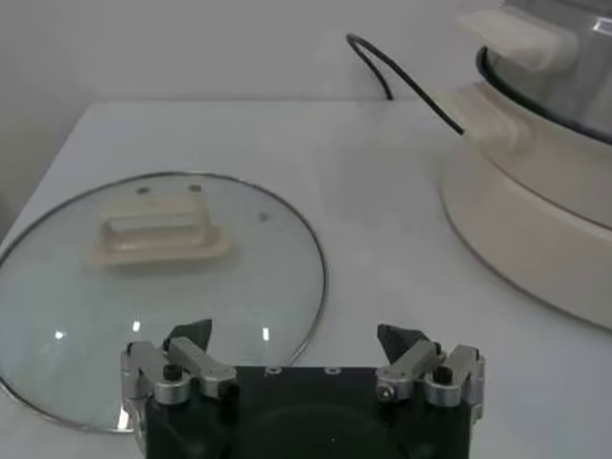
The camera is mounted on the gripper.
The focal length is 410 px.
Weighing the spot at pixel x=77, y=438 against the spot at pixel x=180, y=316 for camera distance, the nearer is the spot at pixel x=77, y=438.
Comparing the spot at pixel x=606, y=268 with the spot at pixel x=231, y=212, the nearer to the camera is the spot at pixel x=606, y=268.
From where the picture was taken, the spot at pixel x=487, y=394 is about 30 centimeters away.
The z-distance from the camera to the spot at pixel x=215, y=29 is 54 centimeters.
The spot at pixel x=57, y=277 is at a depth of 32 centimeters.
